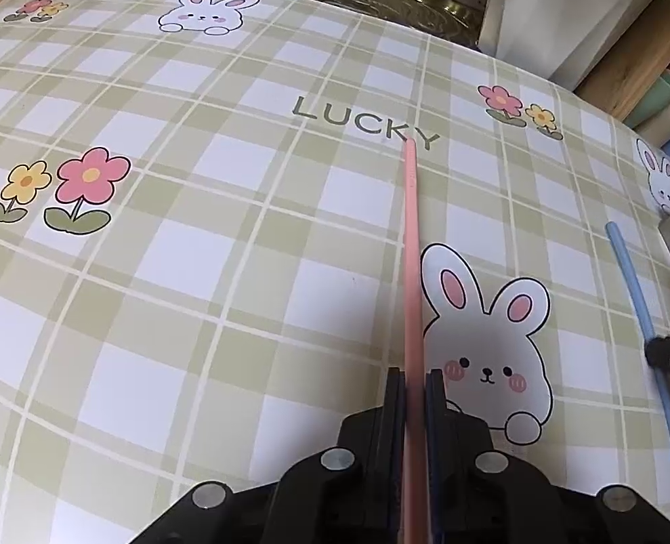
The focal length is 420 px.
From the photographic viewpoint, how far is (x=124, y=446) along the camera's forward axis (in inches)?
4.83

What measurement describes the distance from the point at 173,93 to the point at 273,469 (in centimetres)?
20.9

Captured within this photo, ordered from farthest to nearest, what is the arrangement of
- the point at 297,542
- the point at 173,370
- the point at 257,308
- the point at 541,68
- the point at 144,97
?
the point at 541,68
the point at 144,97
the point at 257,308
the point at 173,370
the point at 297,542

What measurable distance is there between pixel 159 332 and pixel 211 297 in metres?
0.026

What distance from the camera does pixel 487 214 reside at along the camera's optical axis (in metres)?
0.222

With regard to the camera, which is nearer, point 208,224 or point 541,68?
point 208,224

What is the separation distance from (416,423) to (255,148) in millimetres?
157

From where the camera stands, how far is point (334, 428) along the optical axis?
0.143 meters

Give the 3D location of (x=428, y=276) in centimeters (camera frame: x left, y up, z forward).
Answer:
(-4.3, -0.2, 18.9)

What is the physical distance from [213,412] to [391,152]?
0.168m

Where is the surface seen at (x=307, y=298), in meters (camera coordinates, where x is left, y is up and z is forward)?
(0.011, -0.011, 0.170)

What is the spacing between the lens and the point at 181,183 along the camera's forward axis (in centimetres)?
18.8

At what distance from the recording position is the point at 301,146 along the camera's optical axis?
0.218 metres

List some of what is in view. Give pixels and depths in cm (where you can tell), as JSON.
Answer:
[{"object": "long pink chopstick", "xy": [413, 283]}, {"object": "bunny-print tablecloth", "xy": [179, 297], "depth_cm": 15.8}, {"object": "blue chopstick", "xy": [640, 297], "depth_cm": 21.3}]

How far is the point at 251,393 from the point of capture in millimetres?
144

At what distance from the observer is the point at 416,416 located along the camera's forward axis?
4.82 inches

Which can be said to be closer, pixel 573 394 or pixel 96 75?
pixel 573 394

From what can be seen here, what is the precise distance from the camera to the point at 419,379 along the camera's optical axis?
0.437 feet
